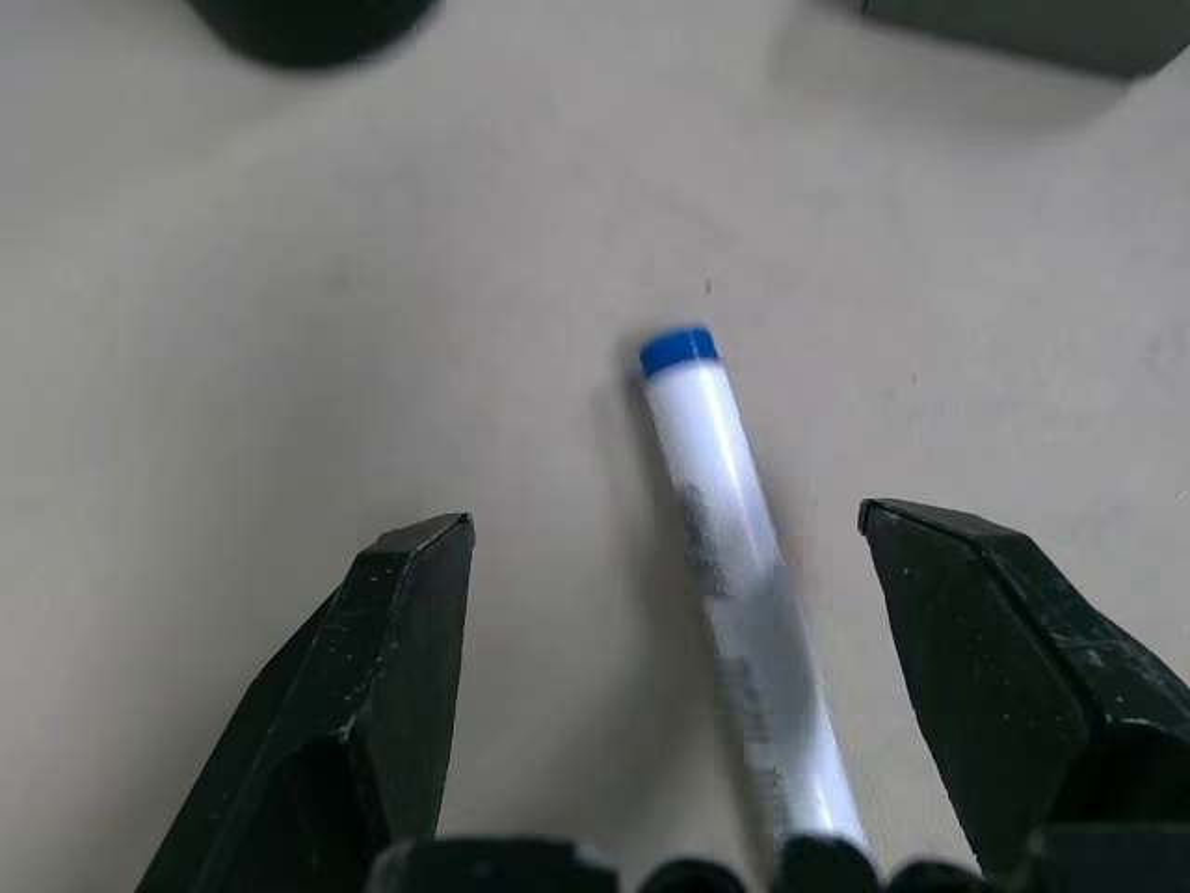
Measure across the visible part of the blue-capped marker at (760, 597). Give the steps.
True size ≈ 1.4 cm
Endpoints: (703, 614), (792, 588)
Apparent size = sqrt((792 - 703)^2 + (614 - 588)^2) = 93 px
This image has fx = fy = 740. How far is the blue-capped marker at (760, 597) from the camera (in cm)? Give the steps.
Depth = focal length * true size / apparent size = 740 * 1.4 / 93 = 11.1 cm
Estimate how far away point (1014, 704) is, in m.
0.068
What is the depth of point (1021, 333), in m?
0.132
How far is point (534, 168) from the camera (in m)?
0.143
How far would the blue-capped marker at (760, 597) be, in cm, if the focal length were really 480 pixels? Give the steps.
Depth = focal length * true size / apparent size = 480 * 1.4 / 93 = 7.2 cm
